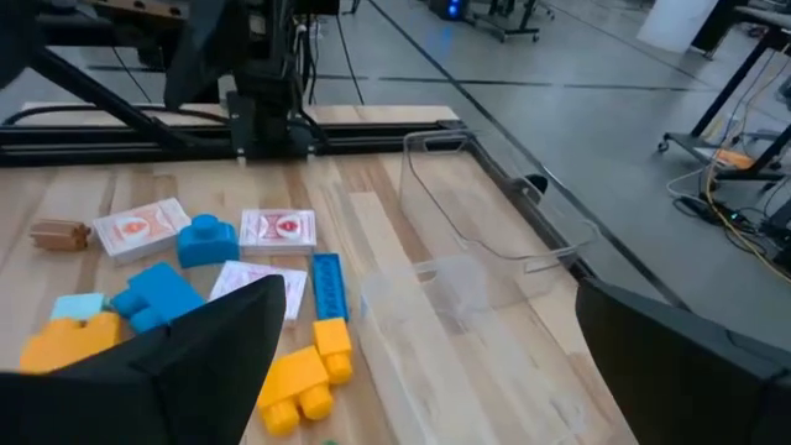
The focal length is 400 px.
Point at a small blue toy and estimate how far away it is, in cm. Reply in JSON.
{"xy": [207, 246], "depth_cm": 45.1}
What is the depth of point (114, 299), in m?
0.390
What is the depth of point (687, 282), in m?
2.018
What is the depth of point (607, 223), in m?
2.280
